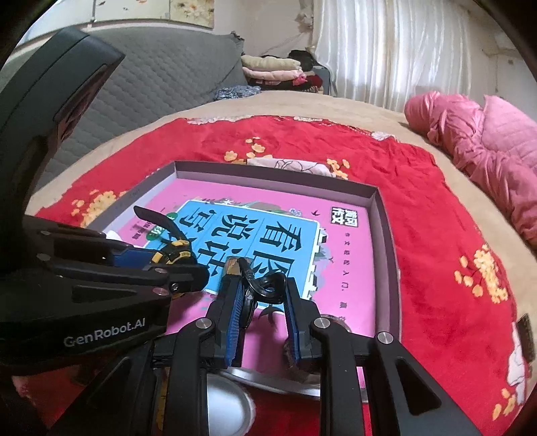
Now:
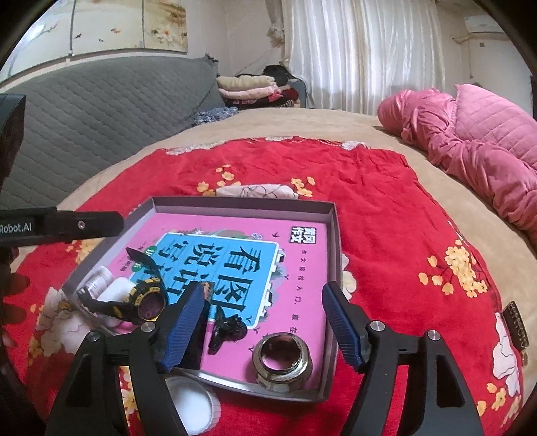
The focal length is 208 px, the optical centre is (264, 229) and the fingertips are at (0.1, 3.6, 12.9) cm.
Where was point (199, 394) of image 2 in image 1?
[229, 393]
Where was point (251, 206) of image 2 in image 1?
[288, 180]
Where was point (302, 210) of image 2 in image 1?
[342, 191]
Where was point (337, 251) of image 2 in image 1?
[386, 236]
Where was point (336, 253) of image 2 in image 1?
[384, 238]
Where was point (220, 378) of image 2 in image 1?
[255, 375]
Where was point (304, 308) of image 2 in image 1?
[352, 295]
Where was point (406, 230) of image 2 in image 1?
[440, 227]
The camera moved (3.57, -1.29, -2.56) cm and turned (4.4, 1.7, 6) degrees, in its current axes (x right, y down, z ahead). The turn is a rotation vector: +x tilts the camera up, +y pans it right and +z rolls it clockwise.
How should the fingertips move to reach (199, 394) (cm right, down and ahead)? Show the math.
Match in image 1: (229, 393)
Lens distortion: too large to triangulate
Estimated depth ≈ 11.1 cm
Right of the camera ≈ -4.8 cm
Down from the camera ≈ 12.1 cm
From the fingertips = (right, down, depth) - fingertips = (-4.8, 12.1, 11.1) - (0.1, 3.6, 12.9) = (-4.9, 8.5, -1.8) cm
Is that point where the fingertips would close? no
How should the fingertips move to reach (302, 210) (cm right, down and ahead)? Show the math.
Match in image 1: (342, 191)
Lens distortion: too large to triangulate
Estimated depth ≈ 27.2 cm
Right of the camera = (x - centre x) × depth / focal length = (302 - 264) × 27.2 / 208 = 5.0 cm
Down from the camera = (y - centre y) × depth / focal length = (210 - 229) × 27.2 / 208 = -2.5 cm
From the fingertips = (right, down, depth) - fingertips = (5.0, -2.5, 27.2) - (0.1, 3.6, 12.9) = (4.9, -6.1, 14.3) cm
Is that point where the fingertips would close? no
